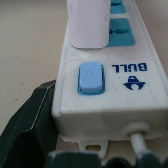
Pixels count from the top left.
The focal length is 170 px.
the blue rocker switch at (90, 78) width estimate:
12 millimeters
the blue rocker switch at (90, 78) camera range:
76 millimeters
